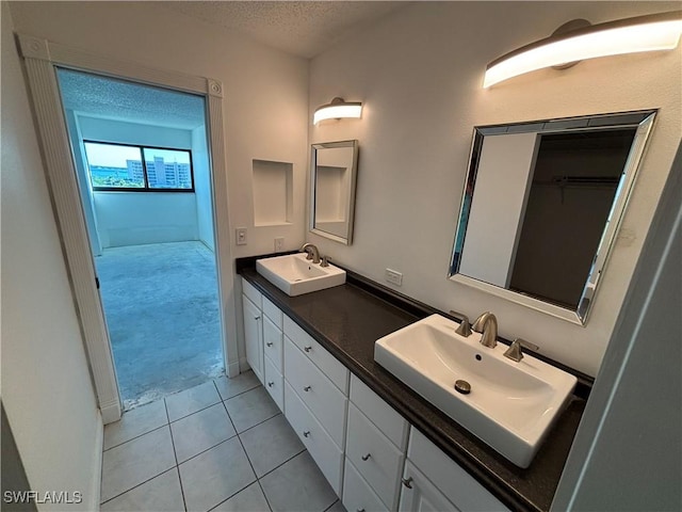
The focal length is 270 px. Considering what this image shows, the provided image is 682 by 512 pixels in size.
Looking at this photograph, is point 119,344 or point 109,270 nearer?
point 119,344

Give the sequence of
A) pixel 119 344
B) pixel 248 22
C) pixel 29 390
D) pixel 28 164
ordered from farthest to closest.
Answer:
pixel 119 344 > pixel 248 22 > pixel 28 164 > pixel 29 390

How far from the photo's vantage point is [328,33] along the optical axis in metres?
1.65

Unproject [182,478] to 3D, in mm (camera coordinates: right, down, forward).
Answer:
(-853, 1198, 1455)

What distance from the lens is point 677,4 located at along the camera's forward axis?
732 mm

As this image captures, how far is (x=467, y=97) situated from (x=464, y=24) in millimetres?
296

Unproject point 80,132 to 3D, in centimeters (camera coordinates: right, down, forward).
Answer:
(-469, -222, 486)

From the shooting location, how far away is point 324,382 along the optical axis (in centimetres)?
127

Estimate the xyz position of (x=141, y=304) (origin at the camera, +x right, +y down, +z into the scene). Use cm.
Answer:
(-247, 60, 334)

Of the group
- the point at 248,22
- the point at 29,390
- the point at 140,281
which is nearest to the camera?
the point at 29,390

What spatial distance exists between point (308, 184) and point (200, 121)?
167 inches

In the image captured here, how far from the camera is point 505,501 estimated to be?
64cm

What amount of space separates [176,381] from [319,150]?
83.5 inches

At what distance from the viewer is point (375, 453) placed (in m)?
1.02

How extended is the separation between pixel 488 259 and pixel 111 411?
95.4 inches

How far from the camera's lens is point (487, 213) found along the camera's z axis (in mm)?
1166

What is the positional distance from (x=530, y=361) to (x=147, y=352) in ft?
9.50

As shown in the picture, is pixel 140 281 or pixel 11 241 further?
pixel 140 281

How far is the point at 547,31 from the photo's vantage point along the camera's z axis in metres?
0.93

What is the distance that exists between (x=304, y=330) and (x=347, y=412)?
420 millimetres

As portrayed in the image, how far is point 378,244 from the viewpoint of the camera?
65.9 inches

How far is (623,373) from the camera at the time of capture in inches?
14.2

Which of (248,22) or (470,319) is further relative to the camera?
(248,22)
